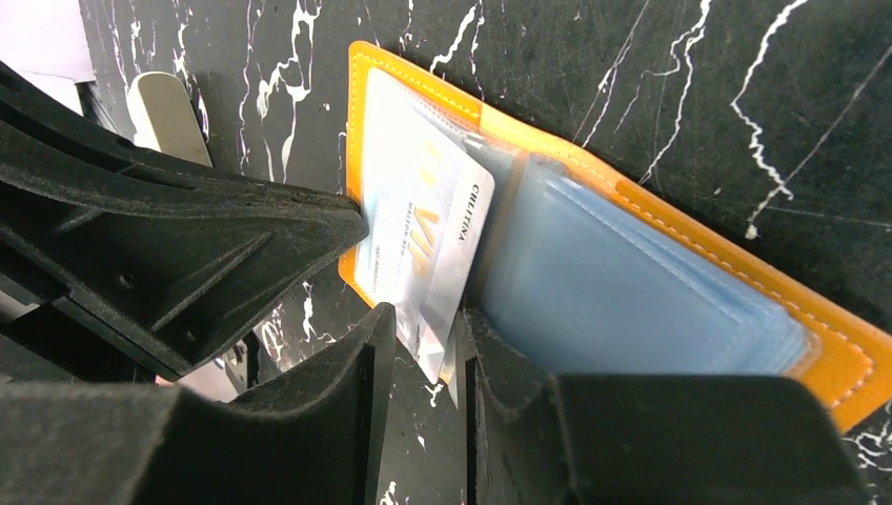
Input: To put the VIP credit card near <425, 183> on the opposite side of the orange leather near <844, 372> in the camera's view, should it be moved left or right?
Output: Right
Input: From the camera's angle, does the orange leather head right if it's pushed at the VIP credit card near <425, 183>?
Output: No
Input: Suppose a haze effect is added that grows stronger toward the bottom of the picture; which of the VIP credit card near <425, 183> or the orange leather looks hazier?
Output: The orange leather
